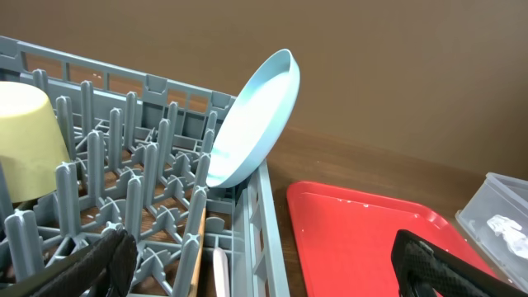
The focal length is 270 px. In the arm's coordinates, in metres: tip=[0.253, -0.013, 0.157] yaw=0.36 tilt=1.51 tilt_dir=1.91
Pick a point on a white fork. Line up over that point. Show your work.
White fork: pixel (220, 276)
Spot straight below the gripper: below the image
Offset right in the image ≈ 0.007 m
Offset up in the image ≈ 0.087 m
Image right, in the arm's axes = (cos(yaw), sin(yaw)) = (cos(0.36), sin(0.36)) = (0.936, 0.352)
Image up, in the arm's axes = (-sin(yaw), cos(yaw)) = (-0.352, 0.936)
Move = offset right × image right + offset up × image up = 0.007 × (0.936, 0.352) + 0.087 × (-0.352, 0.936) = (-0.024, 0.084) m
Target = tip + move = (0.253, -0.013) + (-0.024, 0.084) = (0.229, 0.071) m
Distance to move = √((-0.024)² + 0.084²) = 0.087 m
Lined up to begin with (within 0.02 m)? 0.087 ≥ 0.02, so no
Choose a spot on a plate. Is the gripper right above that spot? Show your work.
Plate: pixel (256, 115)
Spot straight below the gripper: below the image
Offset right in the image ≈ 0.008 m
Offset up in the image ≈ 0.254 m
Image right, in the arm's axes = (cos(yaw), sin(yaw)) = (cos(0.36), sin(0.36)) = (0.936, 0.352)
Image up, in the arm's axes = (-sin(yaw), cos(yaw)) = (-0.352, 0.936)
Move = offset right × image right + offset up × image up = 0.008 × (0.936, 0.352) + 0.254 × (-0.352, 0.936) = (-0.082, 0.241) m
Target = tip + move = (0.253, -0.013) + (-0.082, 0.241) = (0.171, 0.228) m
Distance to move = √((-0.082)² + 0.241²) = 0.255 m
Lined up (within 0.02 m)? 0.255 ≥ 0.02, so no
